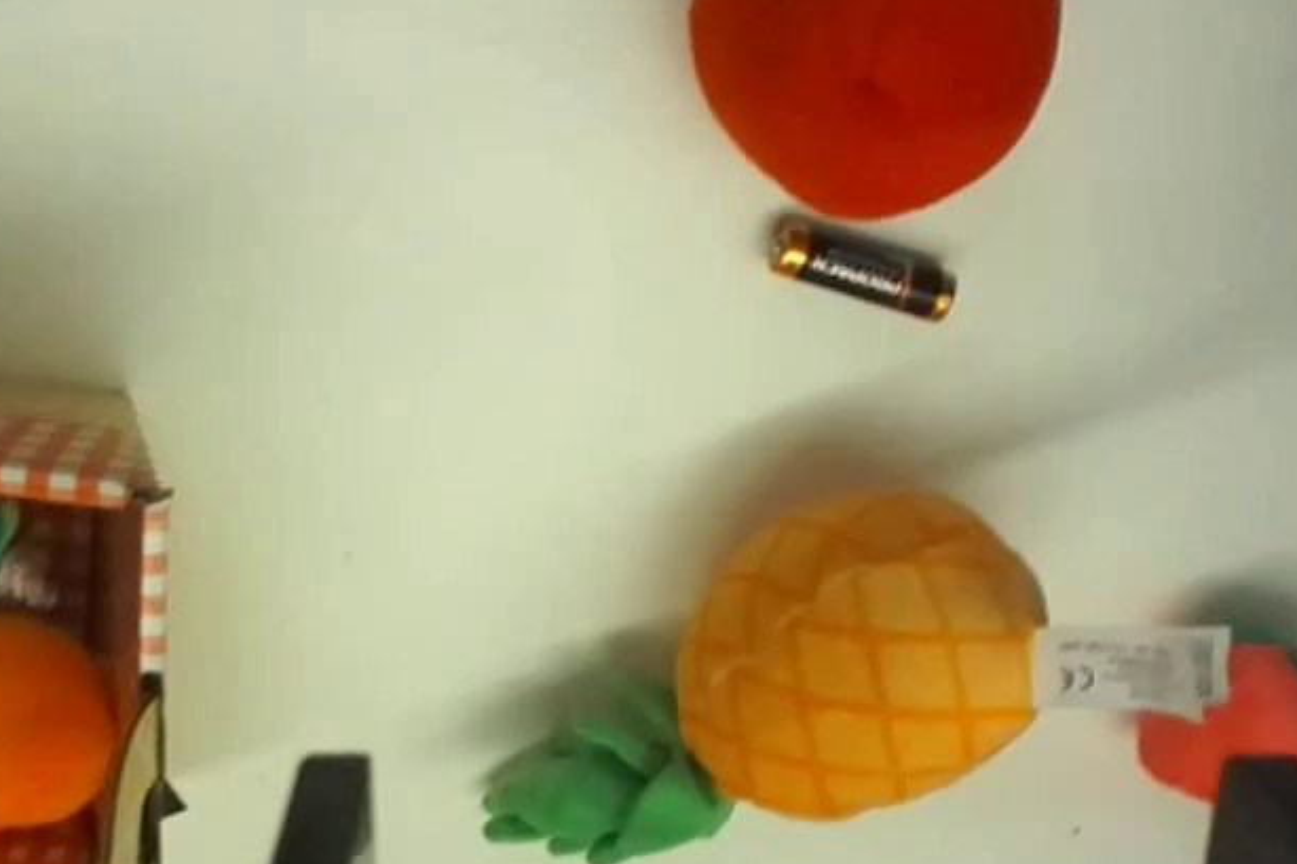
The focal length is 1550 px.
Give the 3D distance separating the round red toy seen at (877, 43) and the tag seen at (1099, 666).
6.7 in.
Give the 3D distance separating the table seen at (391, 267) and the pineapple seen at (856, 653).
6.3 in.
Can the hand, opened 1.5 in, get around the pineapple? (Y/N)
N.
